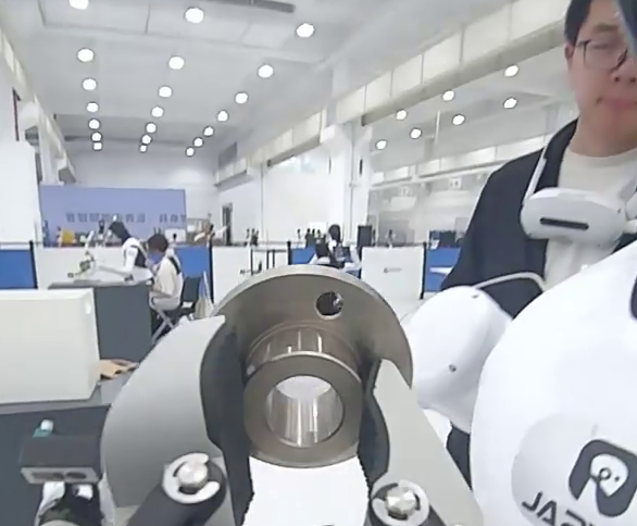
Question: Depth to point <127, 336>, please. A rough figure will do.
Answer: 3.6 metres

Question: Taking 6 metres as the threshold, is point <321, 32> beyond it from the camera?
Answer: Yes

Question: How far does point <66, 120> lie from the point of view of this shot? A rough figure will do.
Answer: 7.7 metres

Question: Estimate the distance between the camera and point <133, 310>. A rough figure will do.
Answer: 3.7 metres

Question: I want to know how far point <253, 183> is from the camera. A rough figure will do.
Answer: 8.1 metres

Question: How much more distant than point <24, 259> is point <146, 44>? A rough figure will do.
Answer: 1.6 metres

